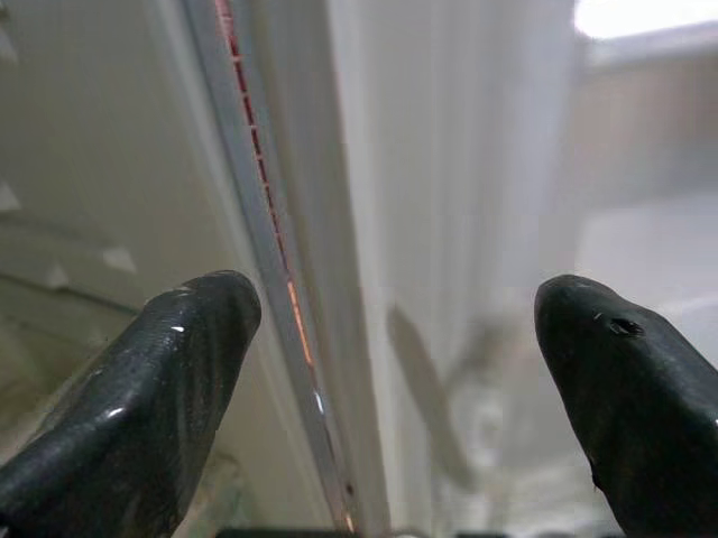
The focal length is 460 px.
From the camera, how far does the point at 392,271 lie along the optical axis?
0.209 meters

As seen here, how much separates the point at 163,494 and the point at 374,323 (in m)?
0.166

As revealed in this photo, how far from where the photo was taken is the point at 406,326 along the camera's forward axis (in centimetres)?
23.3

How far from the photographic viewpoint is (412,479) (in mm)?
349

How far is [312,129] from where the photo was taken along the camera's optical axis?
16.8 centimetres

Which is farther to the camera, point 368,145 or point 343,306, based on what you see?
point 343,306

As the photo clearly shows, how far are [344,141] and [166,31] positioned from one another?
0.246ft

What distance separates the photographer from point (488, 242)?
0.201 meters

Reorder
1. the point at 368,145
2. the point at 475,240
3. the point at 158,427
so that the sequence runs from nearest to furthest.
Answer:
the point at 158,427, the point at 368,145, the point at 475,240

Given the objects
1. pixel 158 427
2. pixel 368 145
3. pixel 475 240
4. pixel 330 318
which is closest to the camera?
pixel 158 427

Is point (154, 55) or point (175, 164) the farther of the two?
point (175, 164)

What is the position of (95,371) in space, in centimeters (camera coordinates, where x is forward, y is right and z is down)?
(6.0, -3.6, 1.4)

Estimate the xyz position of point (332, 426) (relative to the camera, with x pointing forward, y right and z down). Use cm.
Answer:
(32.4, -2.2, 11.2)

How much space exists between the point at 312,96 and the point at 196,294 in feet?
0.345

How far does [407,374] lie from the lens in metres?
0.260

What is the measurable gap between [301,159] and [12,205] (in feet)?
0.715

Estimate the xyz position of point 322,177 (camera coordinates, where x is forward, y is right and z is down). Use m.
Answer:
(0.180, -0.016, -0.037)

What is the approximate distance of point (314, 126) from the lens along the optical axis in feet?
0.546

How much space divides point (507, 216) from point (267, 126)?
0.105m

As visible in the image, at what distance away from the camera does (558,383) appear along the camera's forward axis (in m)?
0.091

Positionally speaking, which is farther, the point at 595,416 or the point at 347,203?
the point at 347,203

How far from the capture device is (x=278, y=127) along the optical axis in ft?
0.569

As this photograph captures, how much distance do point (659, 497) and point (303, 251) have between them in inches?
6.70
